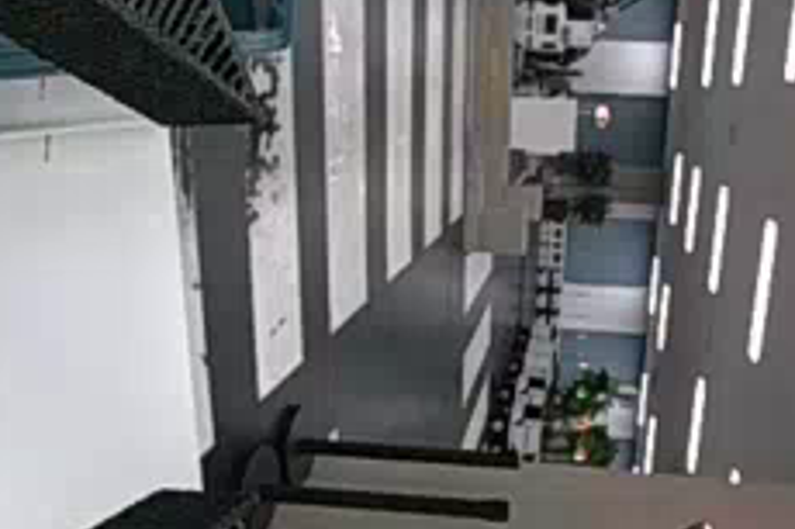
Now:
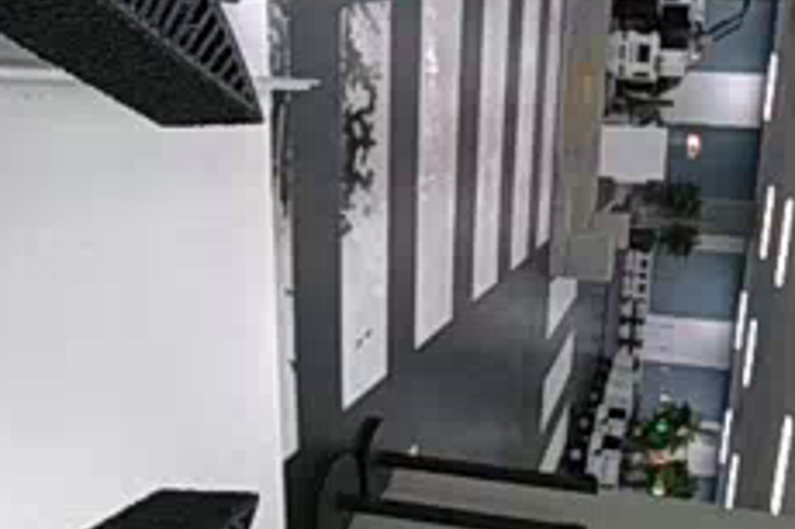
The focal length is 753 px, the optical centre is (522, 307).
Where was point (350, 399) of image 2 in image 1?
[266, 389]
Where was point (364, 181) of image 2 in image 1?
[270, 167]
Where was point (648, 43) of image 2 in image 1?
[555, 13]
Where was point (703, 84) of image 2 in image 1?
[611, 53]
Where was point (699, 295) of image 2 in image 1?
[615, 262]
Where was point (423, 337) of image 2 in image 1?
[338, 321]
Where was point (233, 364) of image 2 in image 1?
[145, 395]
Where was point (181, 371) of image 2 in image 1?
[92, 409]
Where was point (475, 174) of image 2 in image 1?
[384, 153]
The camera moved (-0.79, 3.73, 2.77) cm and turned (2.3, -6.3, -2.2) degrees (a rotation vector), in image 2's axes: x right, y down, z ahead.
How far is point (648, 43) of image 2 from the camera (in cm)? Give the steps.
Match in image 1: (555, 13)
Lens distortion: small
Without the rotation = (555, 13) rotated by (-2.3, 6.3, 2.2) degrees = (648, 47)
Disparity in y = 47 - 43 = 4 px, too small to triangulate
Depth ~ 856.8 cm
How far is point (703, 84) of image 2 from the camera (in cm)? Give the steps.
Match in image 1: (611, 53)
Lens distortion: small
Without the rotation = (611, 53) rotated by (-2.3, 6.3, 2.2) degrees = (704, 87)
Disparity in y = 87 - 84 = 3 px, too small to triangulate
Depth ~ 1271.0 cm
